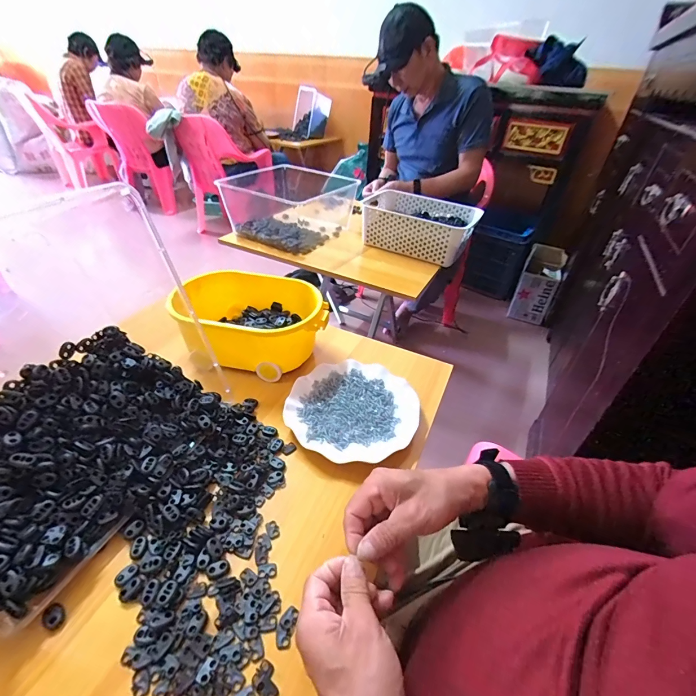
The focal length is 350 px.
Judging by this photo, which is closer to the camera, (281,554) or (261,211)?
(281,554)

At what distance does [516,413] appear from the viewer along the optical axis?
4.291 feet

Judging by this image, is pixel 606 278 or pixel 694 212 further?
pixel 606 278

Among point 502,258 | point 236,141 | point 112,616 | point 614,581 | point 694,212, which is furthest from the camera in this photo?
point 236,141

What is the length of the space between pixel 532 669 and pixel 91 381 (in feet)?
1.662

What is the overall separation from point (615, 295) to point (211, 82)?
2.103 m

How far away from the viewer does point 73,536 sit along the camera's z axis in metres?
0.342

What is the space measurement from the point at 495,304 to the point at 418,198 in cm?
93.3

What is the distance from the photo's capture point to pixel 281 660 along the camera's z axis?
0.988 ft

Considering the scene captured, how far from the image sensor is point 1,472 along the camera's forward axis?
34.4 centimetres

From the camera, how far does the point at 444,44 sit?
7.111 feet

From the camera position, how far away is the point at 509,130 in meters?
1.480

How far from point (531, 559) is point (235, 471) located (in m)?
0.325

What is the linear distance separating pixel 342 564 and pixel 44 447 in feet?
1.077

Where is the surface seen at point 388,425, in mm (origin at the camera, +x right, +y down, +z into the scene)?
(56, 108, 491)

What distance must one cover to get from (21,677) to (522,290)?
1842 mm

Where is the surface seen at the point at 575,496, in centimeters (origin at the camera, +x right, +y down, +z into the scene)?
(23.2, 15.2, 36.1)

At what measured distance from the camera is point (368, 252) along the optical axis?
3.309 feet

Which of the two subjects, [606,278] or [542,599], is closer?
[542,599]

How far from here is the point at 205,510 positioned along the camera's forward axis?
0.393 m

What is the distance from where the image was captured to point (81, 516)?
354 mm

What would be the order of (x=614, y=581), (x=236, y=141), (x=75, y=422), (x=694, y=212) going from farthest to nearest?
(x=236, y=141), (x=694, y=212), (x=75, y=422), (x=614, y=581)

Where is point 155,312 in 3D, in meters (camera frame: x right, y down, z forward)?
(-0.374, -0.070, 0.689)
